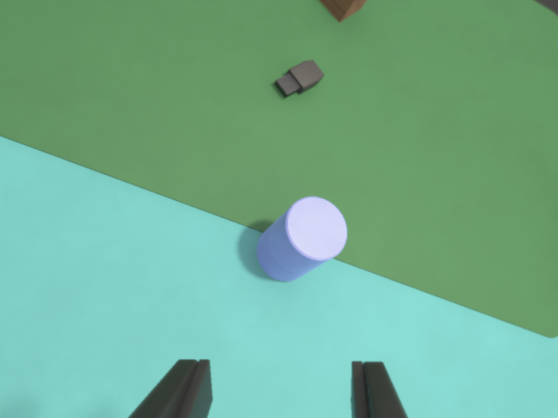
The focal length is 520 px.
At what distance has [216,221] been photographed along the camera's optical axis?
0.291 metres

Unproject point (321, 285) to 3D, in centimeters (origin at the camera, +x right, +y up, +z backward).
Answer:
(2.4, -4.4, -30.0)

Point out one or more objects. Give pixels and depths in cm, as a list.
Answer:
- plug [299, 79]: 33.2 cm
- cylinder [302, 239]: 25.0 cm

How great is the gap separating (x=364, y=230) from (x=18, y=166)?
192 millimetres

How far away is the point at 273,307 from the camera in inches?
11.23

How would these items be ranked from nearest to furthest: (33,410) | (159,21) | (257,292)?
(33,410) → (257,292) → (159,21)

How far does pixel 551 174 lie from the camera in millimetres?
400

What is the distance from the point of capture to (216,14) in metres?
0.339

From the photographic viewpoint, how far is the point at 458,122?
1.256ft

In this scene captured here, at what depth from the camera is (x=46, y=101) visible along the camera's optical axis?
0.281 m

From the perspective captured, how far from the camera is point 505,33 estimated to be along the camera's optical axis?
441mm

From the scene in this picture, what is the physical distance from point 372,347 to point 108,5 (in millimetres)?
252

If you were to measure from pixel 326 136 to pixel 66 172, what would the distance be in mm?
154

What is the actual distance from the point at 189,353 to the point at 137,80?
15.4cm

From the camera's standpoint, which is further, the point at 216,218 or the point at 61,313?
the point at 216,218

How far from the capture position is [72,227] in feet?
0.868

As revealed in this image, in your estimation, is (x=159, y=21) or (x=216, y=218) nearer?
(x=216, y=218)

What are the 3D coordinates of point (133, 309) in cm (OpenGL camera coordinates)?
(-7.1, -4.9, -26.1)
